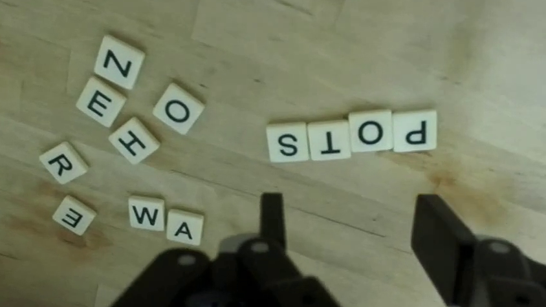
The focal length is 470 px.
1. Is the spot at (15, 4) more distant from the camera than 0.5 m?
No
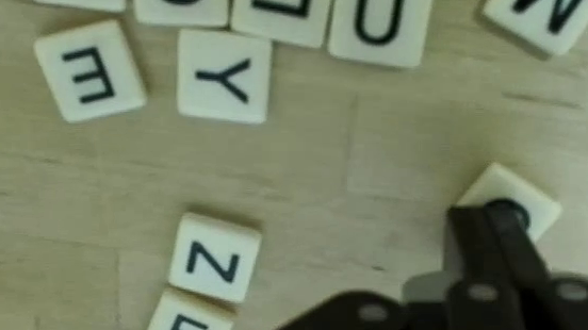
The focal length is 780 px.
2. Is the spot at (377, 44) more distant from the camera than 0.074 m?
Yes
